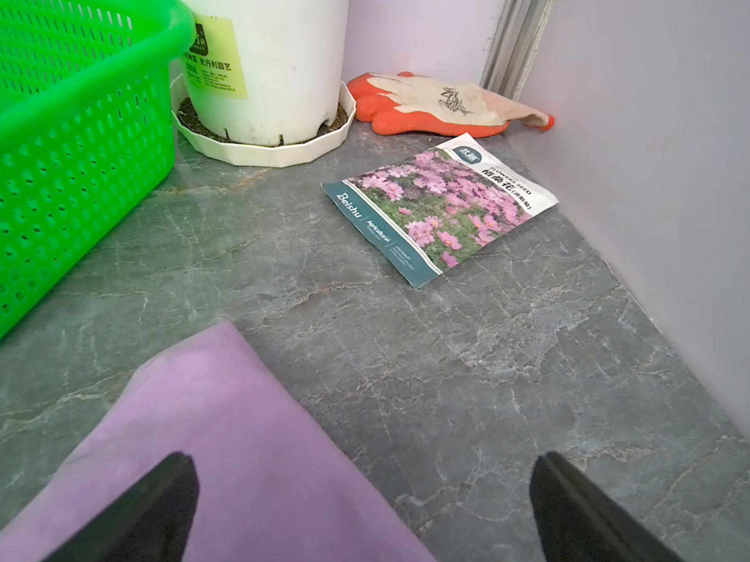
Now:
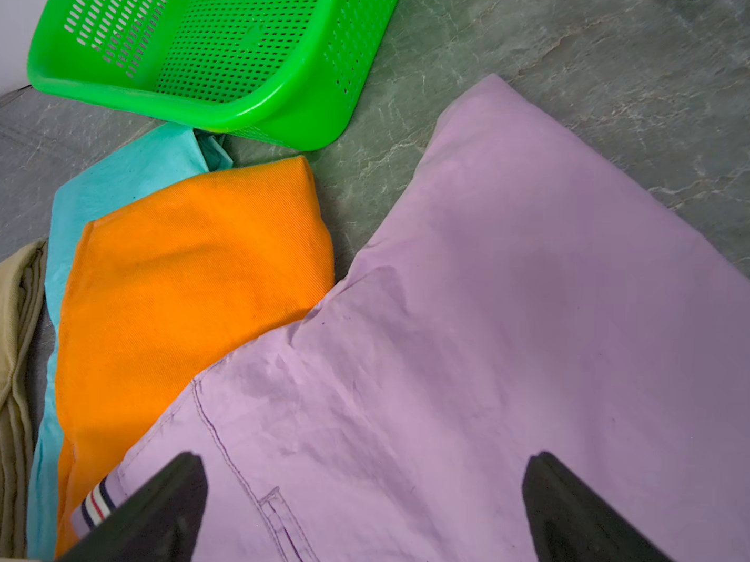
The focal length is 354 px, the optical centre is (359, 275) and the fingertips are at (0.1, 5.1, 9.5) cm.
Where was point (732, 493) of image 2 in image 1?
out of view
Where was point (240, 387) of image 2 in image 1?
out of view
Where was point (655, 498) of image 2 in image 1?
out of view
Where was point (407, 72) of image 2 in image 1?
[125, 290]
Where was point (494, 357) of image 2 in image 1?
out of view
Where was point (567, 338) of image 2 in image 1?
out of view
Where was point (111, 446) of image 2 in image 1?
out of view
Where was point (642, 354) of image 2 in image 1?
out of view
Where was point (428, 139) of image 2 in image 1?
[127, 391]
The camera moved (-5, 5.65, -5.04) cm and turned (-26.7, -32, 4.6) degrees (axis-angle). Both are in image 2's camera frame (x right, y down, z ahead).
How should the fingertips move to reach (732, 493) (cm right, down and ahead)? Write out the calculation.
Same point in image 1: out of view, so can't triangulate
Depth by eye ≈ 15.1 cm
Right of the camera ≈ 16.0 cm
Down from the camera ≈ 8.7 cm
From the fingertips = (right, down, depth) - fingertips = (16.0, 8.7, 15.1) - (0.1, 5.1, 9.5) = (15.9, 3.6, 5.6) cm
Is that point where the fingertips would close? no
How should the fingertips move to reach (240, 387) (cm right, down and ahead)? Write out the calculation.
Same point in image 1: out of view, so can't triangulate
Depth by eye ≈ 21.5 cm
Right of the camera ≈ -7.2 cm
Down from the camera ≈ 6.3 cm
From the fingertips = (right, down, depth) - fingertips = (-7.2, 6.3, 21.5) - (0.1, 5.1, 9.5) = (-7.3, 1.2, 12.0) cm
Is that point where the fingertips would close? no
